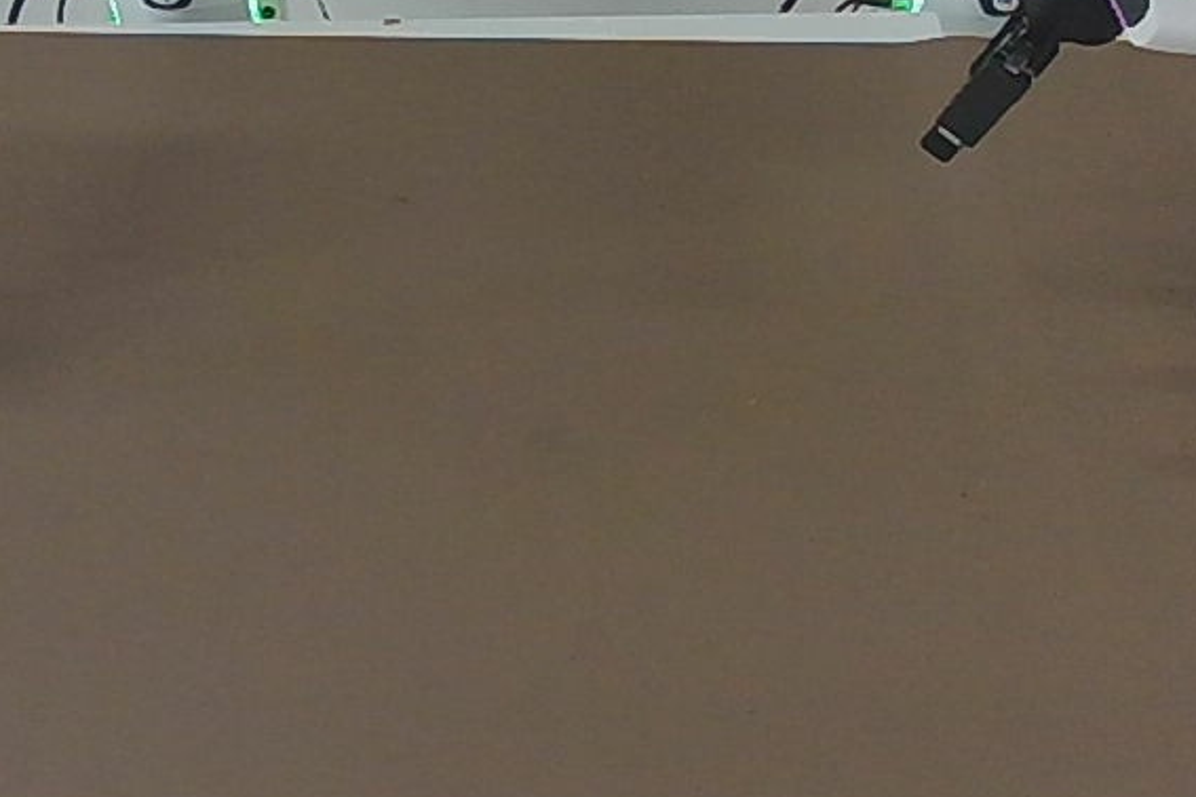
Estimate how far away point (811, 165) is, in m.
1.16
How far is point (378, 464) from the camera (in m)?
0.98
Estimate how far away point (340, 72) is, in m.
1.21
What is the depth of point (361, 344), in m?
1.04
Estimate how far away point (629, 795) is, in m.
0.84
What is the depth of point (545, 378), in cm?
102.2
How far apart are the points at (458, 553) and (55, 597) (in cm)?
28.3
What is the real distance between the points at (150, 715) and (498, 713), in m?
0.23
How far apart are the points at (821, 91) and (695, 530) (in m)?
0.47
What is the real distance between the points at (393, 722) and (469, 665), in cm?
6.2
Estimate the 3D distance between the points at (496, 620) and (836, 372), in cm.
33.6
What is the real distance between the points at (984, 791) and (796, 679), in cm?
13.6
